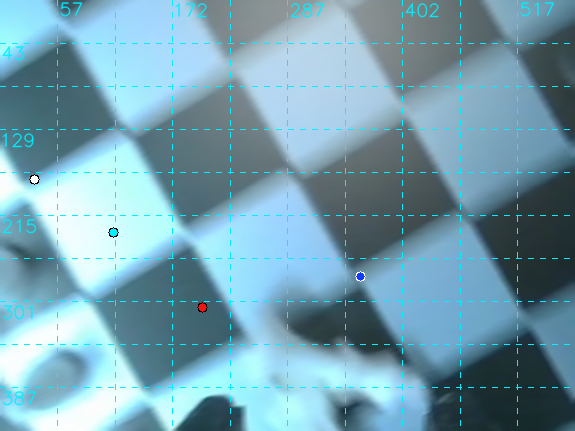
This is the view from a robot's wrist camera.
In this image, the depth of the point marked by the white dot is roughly 18.6 centimeters.
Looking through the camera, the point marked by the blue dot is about 18.0 centimeters away.
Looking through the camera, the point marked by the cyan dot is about 18.5 centimeters away.
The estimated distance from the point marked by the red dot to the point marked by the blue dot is 4.2 centimeters.
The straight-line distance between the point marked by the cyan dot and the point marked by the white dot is 2.5 centimeters.
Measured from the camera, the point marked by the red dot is 18.5 centimeters away.
